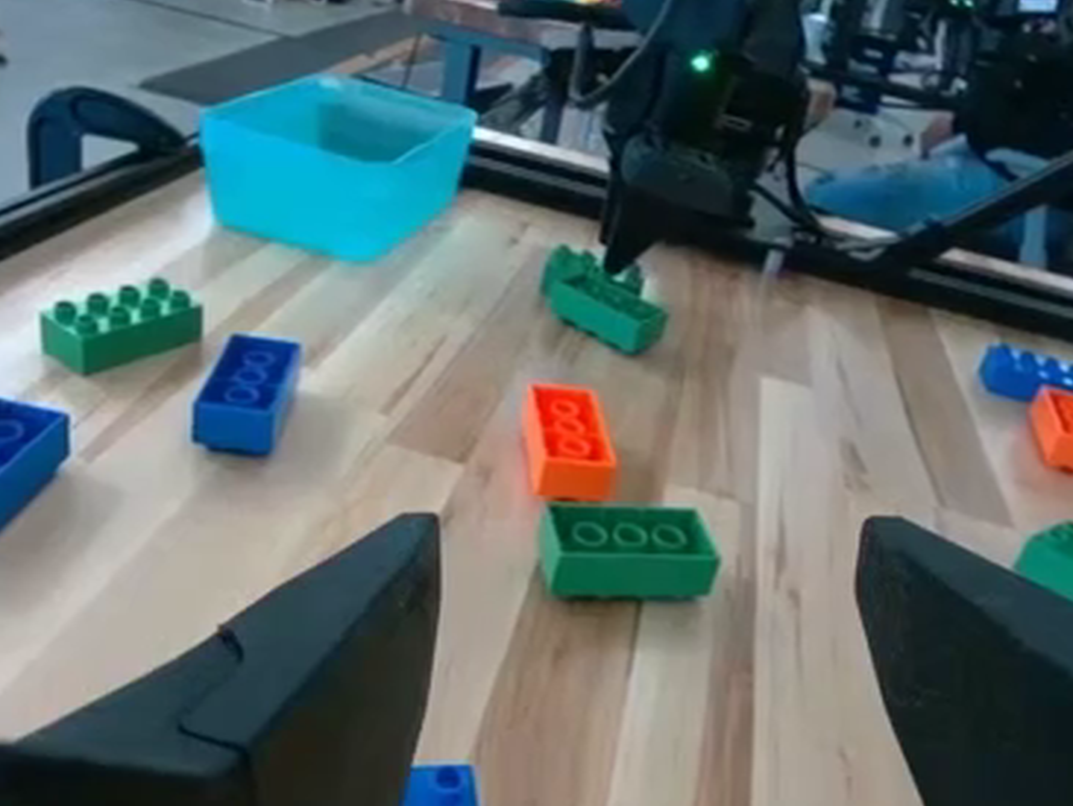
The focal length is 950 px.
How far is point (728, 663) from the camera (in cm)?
35.0
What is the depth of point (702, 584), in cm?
36.8
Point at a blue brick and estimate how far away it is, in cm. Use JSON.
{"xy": [244, 394], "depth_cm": 39.7}
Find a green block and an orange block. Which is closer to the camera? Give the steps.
Green block: at (622, 552), depth ≈ 36.2 cm
Orange block: at (564, 429), depth ≈ 42.2 cm
Compare the depths: 36.2 < 42.2
Closer: green block
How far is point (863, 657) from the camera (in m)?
0.366
